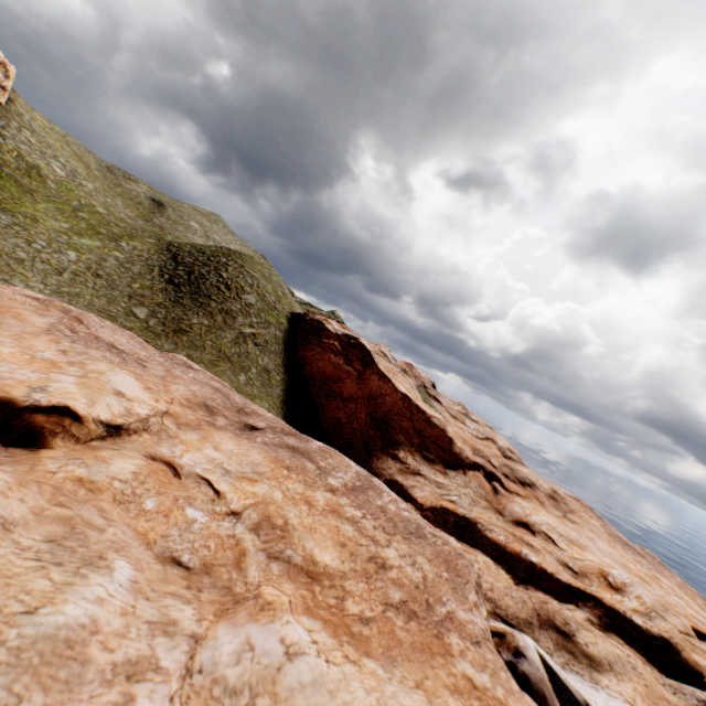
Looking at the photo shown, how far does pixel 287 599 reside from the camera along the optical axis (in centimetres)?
1181

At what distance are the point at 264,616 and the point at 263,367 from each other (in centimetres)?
2374

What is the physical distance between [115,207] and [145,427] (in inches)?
1760

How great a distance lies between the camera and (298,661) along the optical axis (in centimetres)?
1015

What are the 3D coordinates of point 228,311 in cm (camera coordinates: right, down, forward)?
(-1201, -400, 3416)

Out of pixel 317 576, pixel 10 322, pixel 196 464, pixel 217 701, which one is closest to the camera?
pixel 217 701

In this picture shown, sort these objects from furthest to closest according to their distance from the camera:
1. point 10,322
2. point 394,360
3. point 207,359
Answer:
1. point 394,360
2. point 207,359
3. point 10,322

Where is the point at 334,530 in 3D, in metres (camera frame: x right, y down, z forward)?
(-0.81, 7.91, 15.77)

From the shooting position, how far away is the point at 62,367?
16891mm

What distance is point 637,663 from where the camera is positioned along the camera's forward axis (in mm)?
15438

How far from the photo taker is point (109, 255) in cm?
3259

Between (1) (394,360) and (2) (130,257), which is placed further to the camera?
(1) (394,360)

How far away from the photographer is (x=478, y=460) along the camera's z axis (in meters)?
35.6

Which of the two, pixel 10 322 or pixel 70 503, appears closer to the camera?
pixel 70 503

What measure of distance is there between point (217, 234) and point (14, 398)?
209 feet

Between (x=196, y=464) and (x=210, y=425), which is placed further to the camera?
(x=210, y=425)

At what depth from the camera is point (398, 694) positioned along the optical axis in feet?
34.2

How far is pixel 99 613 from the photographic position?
8758 millimetres

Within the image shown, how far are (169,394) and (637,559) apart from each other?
147ft

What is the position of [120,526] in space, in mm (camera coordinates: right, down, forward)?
(-7801, 5837, 11859)

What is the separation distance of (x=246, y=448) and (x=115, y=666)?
11458 millimetres

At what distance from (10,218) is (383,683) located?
38.5 m

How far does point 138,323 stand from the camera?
2772 centimetres
